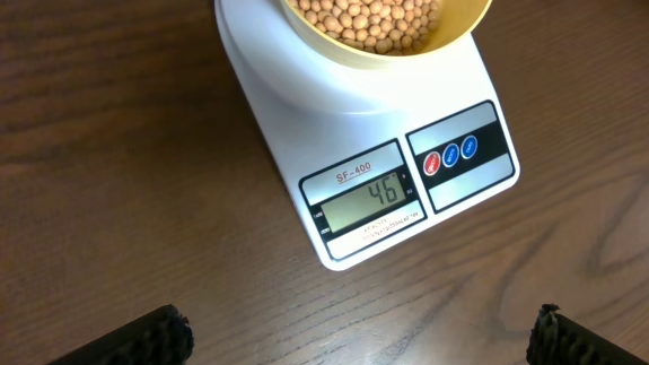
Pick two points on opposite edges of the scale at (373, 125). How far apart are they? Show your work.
Actual span ≈ 15.0 cm
Edge pixels: (266, 141), (475, 48)
Span in the image = √((475 − 266)² + (141 − 48)²) = 229 px
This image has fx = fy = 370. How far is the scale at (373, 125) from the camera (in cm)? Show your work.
Depth = focal length × actual span ÷ span in the image = 370 × 15.0 ÷ 229 = 24.2 cm
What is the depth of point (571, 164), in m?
0.282
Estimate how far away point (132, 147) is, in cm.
21.6
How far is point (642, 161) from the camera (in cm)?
29.7
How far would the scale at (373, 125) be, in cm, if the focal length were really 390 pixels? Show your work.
Depth = focal length × actual span ÷ span in the image = 390 × 15.0 ÷ 229 = 25.5 cm
